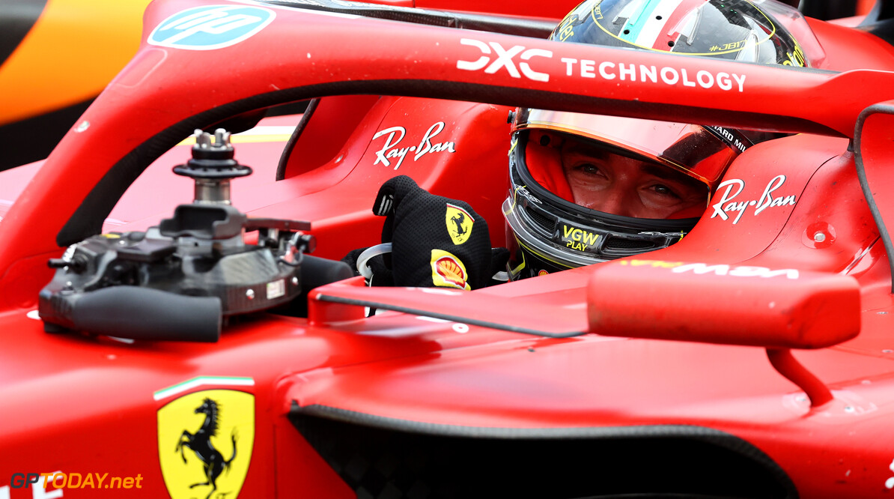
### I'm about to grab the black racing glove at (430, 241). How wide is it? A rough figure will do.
Approximately 0.1 meters.

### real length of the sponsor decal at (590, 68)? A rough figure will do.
Approximately 0.3 meters.

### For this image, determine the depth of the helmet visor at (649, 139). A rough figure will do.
Approximately 1.6 meters.

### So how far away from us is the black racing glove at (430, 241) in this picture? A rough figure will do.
Approximately 1.4 meters.

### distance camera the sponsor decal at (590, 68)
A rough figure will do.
Approximately 1.3 meters.

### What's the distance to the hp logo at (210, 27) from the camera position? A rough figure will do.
Approximately 1.3 meters.

